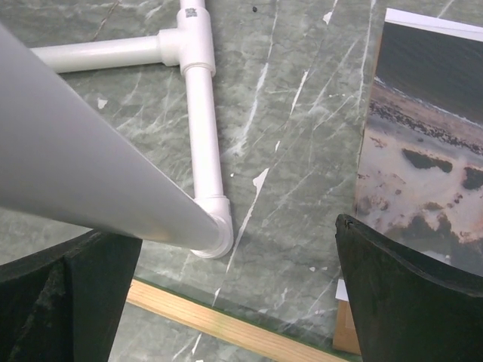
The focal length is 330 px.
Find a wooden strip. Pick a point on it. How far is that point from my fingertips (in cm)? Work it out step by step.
Where the fingertips would meet: pixel (237, 220), depth ≈ 14.9 cm
Wooden strip: pixel (176, 308), depth ≈ 26.1 cm
Ahead = object depth − fingertip depth = 26.1 − 14.9 = 11.2 cm
Right of the fingertips ≈ -5.3 cm
Down from the fingertips ≈ 8.5 cm
Distance = √(ahead² + right² + down²) = √(11.2² + (-5.3)² + 8.5²) = 15.0 cm
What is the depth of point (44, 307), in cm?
8.0
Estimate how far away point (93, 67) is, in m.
0.328
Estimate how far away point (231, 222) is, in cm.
28.8
